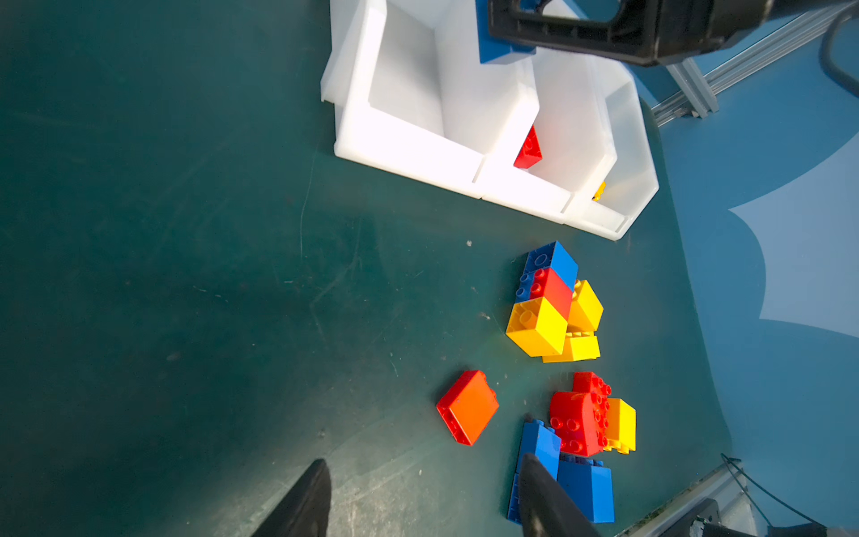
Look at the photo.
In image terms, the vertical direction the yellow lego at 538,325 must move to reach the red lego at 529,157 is up.
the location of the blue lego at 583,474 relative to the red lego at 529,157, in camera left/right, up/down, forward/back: 3 centimeters to the right, 27 centimeters down and 5 centimeters back
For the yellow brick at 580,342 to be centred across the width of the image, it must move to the left.
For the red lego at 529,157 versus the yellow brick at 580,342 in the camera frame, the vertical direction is up.
